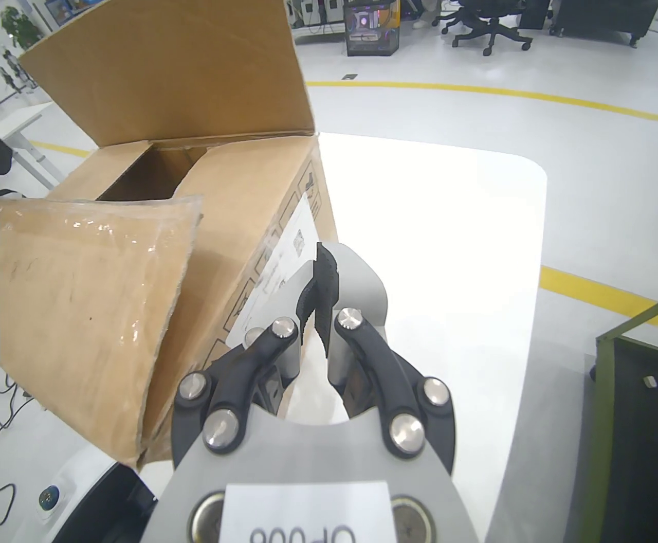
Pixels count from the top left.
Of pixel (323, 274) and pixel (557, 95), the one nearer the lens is pixel (323, 274).
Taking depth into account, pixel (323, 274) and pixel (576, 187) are 162 centimeters apart.
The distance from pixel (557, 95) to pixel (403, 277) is 230 centimeters.
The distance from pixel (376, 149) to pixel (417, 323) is 33 centimeters.
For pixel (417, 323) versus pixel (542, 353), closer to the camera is pixel (417, 323).
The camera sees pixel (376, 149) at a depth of 45 centimeters.
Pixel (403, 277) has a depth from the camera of 30 centimeters.
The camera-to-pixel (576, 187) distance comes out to 107 centimeters.
